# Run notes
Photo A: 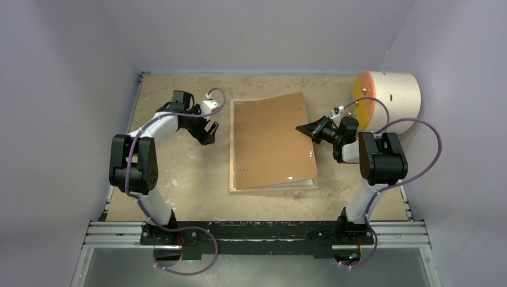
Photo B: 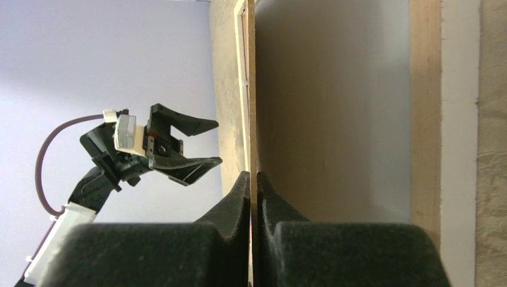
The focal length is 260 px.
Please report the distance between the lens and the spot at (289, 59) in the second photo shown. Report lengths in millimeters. Around 271 mm.
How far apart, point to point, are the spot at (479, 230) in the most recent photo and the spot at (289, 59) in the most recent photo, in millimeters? Around 215 mm.
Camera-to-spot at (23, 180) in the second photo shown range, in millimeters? Around 734 mm.
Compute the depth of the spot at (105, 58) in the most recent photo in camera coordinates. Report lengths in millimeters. Around 760 mm.
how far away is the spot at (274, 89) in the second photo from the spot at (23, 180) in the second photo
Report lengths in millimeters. Around 822 mm.
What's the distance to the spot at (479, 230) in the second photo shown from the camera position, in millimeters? Around 109 mm.
